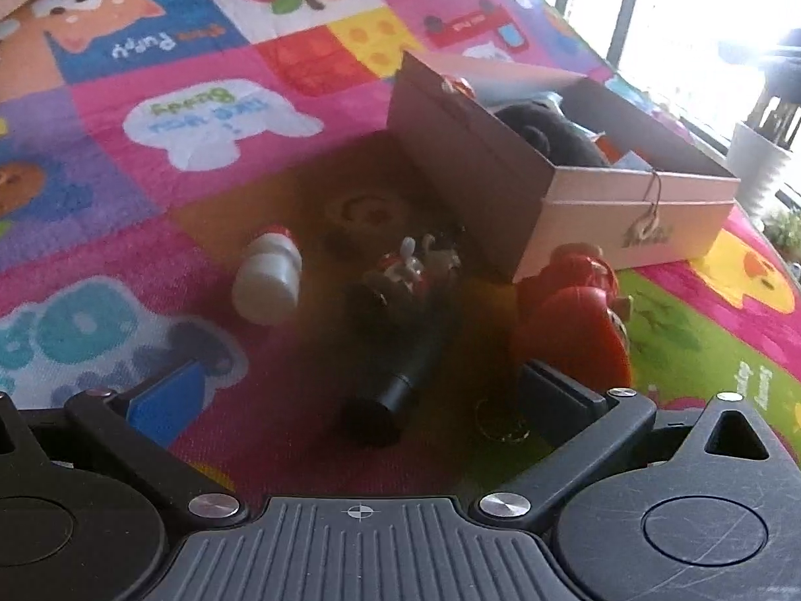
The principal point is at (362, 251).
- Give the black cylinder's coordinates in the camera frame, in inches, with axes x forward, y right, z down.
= 6.6, 0.6, 1.9
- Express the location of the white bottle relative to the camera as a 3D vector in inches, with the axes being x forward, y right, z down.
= 7.5, -1.4, 0.6
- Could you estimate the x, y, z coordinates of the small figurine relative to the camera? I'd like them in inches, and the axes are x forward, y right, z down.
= 7.9, 0.8, 0.4
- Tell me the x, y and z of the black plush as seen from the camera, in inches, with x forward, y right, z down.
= 10.2, 4.2, -2.5
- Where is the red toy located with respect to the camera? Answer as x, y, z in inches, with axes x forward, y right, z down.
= 6.0, 2.8, 1.0
